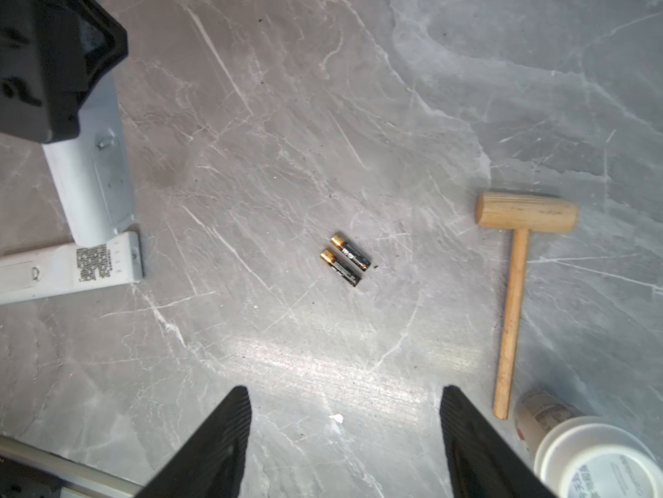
**With the least rotation, the arm should get the wooden mallet near [521, 241] off the edge of the image. Should the camera yaw left or right? Return JSON.**
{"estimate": "left"}

**From the wrist camera's view, on which side of the gripper, left or right, could another object sit while sharing the jar near [598, 461]'s side? Return JSON.**
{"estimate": "right"}

**Cutting away the image from the bottom up, is the wooden mallet near [521, 241] gone before the jar near [598, 461]? Return JSON.**
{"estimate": "no"}

